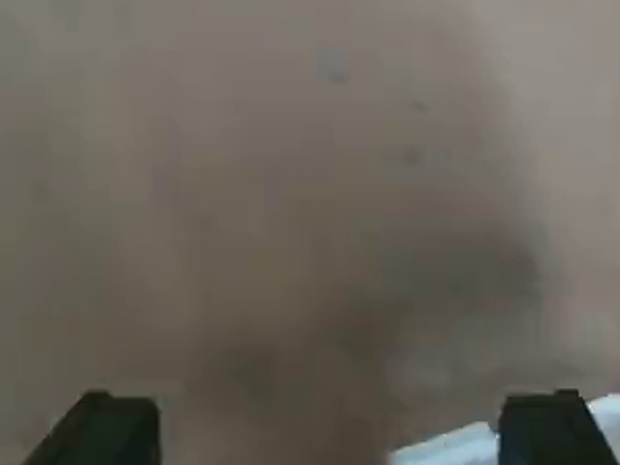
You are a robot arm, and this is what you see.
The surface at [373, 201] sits 10 inches from the camera.
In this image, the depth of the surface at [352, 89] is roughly 10 inches.
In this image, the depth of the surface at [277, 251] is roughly 11 inches.
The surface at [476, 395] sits 11 inches from the camera.
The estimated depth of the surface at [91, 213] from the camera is 11 inches.
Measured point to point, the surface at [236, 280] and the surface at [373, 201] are 2 inches apart.
